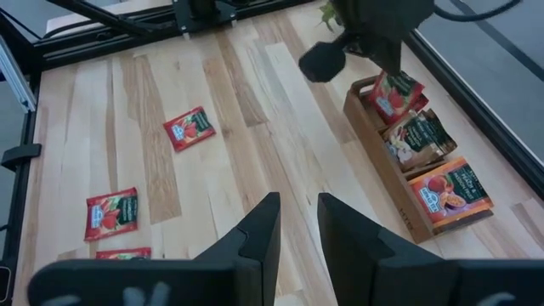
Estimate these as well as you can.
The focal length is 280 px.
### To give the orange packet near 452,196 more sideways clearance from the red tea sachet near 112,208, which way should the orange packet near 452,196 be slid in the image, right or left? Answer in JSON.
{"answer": "right"}

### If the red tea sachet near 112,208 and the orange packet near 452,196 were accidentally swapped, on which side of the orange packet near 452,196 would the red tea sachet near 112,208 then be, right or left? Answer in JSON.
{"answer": "right"}

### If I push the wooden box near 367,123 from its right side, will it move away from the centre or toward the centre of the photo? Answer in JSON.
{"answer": "toward the centre"}

